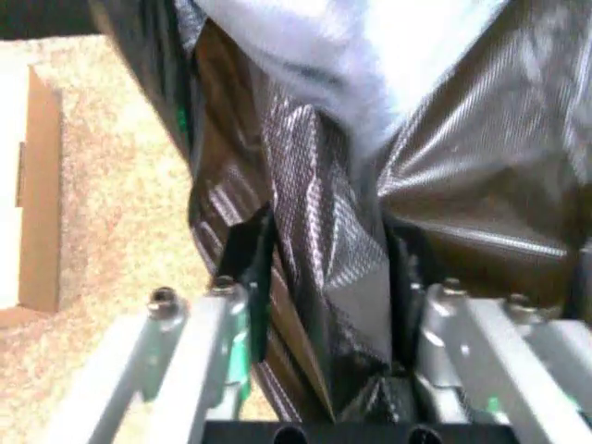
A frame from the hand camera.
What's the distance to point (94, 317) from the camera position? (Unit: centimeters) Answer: around 30.3 centimeters
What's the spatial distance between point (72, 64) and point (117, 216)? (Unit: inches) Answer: around 6.5 inches
